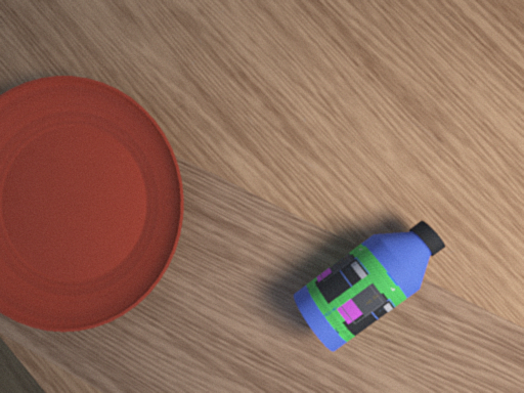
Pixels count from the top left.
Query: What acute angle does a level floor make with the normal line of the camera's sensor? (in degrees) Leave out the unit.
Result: 84
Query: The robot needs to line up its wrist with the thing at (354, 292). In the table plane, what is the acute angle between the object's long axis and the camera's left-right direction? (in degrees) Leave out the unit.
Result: 38
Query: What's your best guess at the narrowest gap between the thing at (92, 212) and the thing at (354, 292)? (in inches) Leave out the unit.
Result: 4.8
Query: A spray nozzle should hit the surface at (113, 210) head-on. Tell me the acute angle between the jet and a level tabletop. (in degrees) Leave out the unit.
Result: 90
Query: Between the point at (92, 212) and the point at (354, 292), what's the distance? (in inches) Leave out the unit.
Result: 10.9
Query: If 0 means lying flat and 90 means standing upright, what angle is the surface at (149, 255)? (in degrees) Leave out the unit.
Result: 23
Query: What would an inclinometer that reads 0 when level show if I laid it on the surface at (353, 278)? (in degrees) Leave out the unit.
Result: 32
